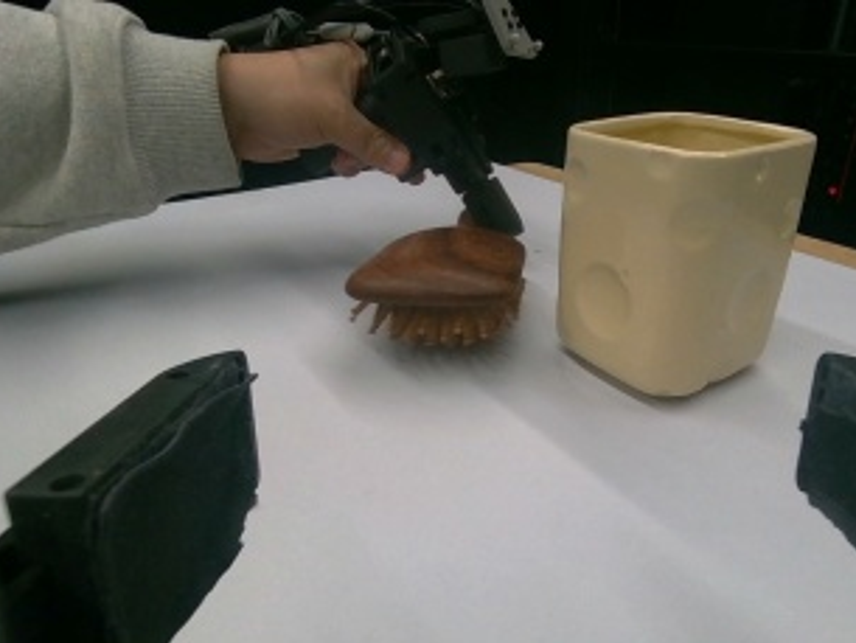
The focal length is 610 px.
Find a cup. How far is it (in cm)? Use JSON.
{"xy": [686, 181], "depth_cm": 22.0}
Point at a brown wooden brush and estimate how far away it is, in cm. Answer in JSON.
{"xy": [439, 282], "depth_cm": 28.2}
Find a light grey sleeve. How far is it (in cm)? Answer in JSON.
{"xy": [51, 113], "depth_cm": 31.9}
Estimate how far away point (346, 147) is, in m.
0.369
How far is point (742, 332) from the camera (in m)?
0.267
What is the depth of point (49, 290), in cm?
39.1
